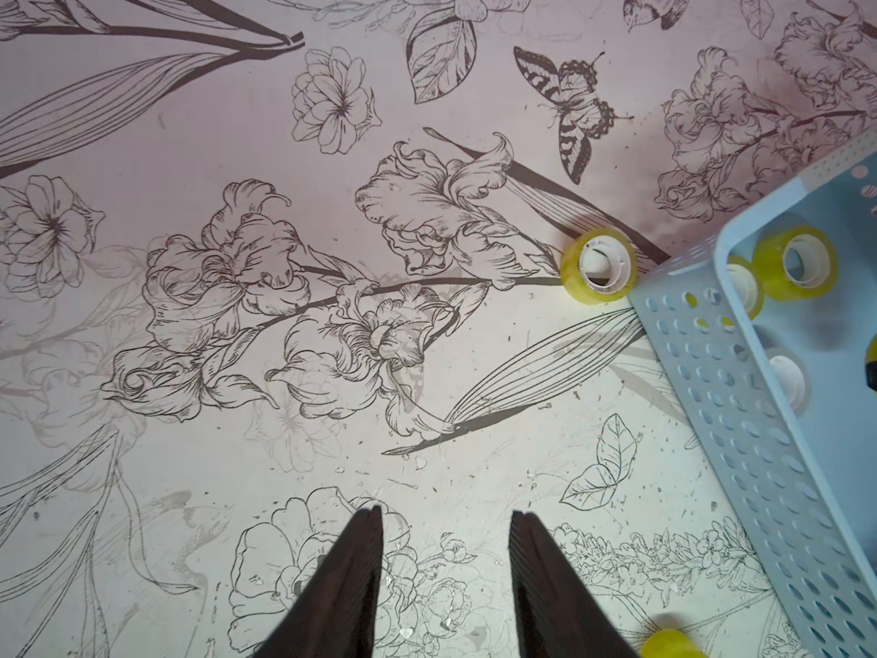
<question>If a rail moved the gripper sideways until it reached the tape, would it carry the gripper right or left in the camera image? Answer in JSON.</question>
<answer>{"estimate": "right"}</answer>
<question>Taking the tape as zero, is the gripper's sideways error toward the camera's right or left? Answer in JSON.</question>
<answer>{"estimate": "left"}</answer>
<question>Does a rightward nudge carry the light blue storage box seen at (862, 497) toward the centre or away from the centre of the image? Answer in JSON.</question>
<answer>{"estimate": "away from the centre"}</answer>
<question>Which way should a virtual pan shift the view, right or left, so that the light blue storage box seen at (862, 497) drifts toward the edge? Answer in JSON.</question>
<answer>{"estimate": "left"}</answer>
